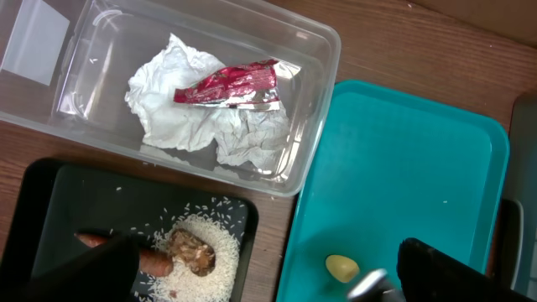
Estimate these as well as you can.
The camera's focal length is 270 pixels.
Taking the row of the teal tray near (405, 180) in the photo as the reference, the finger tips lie below it.
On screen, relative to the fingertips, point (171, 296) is lower.
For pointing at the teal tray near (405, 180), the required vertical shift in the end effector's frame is down.
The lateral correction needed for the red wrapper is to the left.
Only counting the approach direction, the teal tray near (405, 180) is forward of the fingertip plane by 27.5 cm.
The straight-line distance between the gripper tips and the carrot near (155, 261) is 30.1 cm.
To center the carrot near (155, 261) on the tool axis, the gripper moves 14.2 cm left and 20.0 cm down.
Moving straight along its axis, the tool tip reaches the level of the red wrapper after 25.5 cm.
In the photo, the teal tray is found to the right of the gripper.
